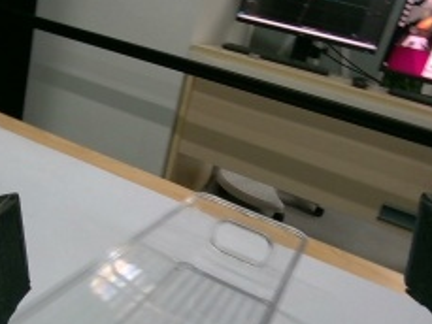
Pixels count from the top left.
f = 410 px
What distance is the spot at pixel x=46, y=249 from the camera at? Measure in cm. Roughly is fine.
Approximately 34 cm.
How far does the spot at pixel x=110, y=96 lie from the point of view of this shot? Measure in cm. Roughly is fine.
The camera is 164 cm from the spot at pixel x=110, y=96.
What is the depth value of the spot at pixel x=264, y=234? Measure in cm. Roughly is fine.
Approximately 48 cm.
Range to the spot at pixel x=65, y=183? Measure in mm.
The camera is 466 mm from the spot at pixel x=65, y=183.
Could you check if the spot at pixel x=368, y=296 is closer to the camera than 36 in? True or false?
True.
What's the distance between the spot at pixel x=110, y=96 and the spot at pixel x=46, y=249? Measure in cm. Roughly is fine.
It comes to 138 cm.
